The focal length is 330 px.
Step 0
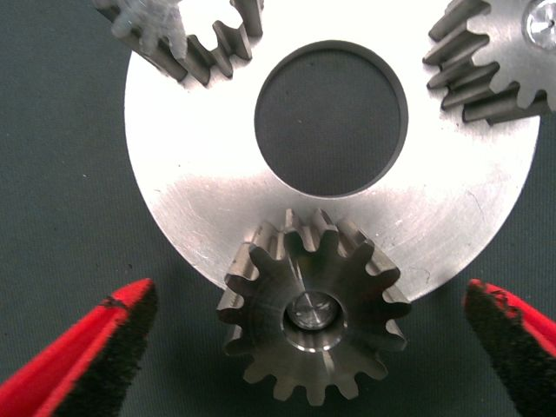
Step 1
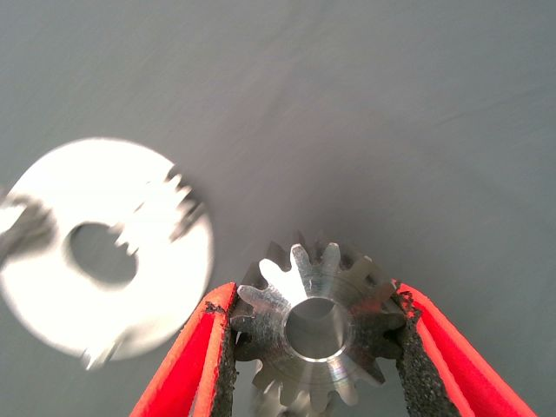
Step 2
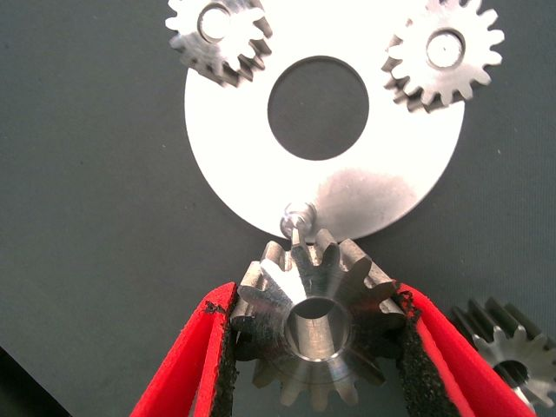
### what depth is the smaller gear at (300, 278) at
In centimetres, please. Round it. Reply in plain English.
Estimated at 8 centimetres.

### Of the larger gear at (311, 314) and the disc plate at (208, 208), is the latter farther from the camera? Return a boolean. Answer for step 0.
True

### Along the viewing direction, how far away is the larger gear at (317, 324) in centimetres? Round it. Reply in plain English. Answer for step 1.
Depth: 9 centimetres.

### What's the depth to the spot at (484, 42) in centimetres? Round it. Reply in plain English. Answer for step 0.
The depth is 8 centimetres.

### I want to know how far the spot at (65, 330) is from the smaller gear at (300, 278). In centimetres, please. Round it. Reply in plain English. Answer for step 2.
~22 centimetres

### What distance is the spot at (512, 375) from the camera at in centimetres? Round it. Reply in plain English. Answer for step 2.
Maybe 15 centimetres.

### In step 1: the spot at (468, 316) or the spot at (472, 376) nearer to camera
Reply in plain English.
The spot at (472, 376), it seems.

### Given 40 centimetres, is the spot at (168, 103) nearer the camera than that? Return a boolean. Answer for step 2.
True

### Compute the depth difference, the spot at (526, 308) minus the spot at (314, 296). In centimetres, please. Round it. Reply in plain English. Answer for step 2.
10 centimetres more distance.

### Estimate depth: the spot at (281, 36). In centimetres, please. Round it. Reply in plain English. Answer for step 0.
Maybe 10 centimetres.

